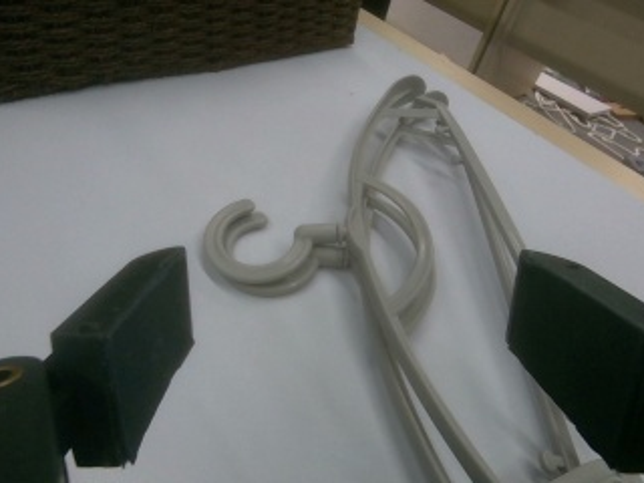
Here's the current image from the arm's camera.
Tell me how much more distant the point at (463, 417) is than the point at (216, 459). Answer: 34mm
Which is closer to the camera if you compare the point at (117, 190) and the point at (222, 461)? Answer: the point at (222, 461)
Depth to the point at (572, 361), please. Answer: 83mm
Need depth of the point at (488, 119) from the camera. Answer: 446mm
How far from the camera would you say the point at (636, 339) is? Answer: 70mm
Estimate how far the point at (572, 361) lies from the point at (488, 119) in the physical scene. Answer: 409mm
